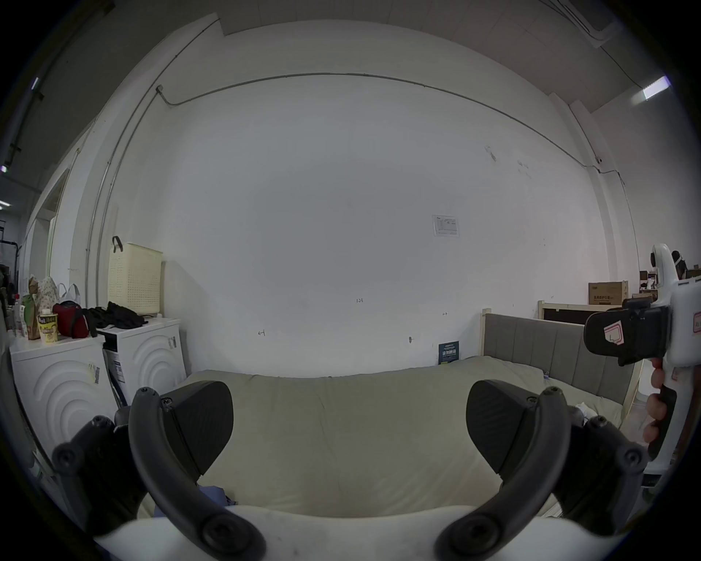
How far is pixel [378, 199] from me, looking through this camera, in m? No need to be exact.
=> about 1.36 m
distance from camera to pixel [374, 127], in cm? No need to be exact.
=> about 140 cm
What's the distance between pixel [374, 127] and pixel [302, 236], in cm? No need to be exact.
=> about 111 cm
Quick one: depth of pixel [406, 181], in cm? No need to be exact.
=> about 139 cm
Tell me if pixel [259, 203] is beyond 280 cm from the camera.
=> no
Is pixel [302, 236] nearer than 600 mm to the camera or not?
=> no
